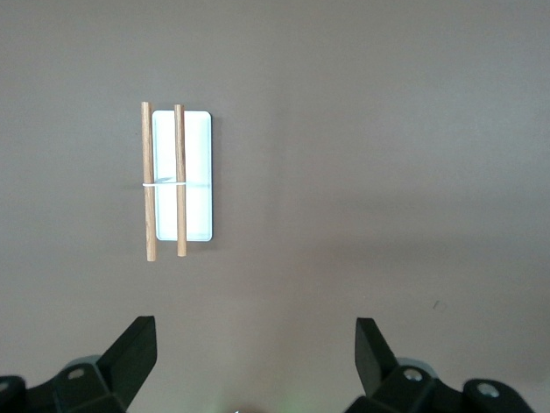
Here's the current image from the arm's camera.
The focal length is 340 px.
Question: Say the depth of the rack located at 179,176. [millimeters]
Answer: approximately 561mm

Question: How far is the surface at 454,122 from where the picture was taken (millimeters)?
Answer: approximately 624mm

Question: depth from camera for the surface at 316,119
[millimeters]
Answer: approximately 625mm

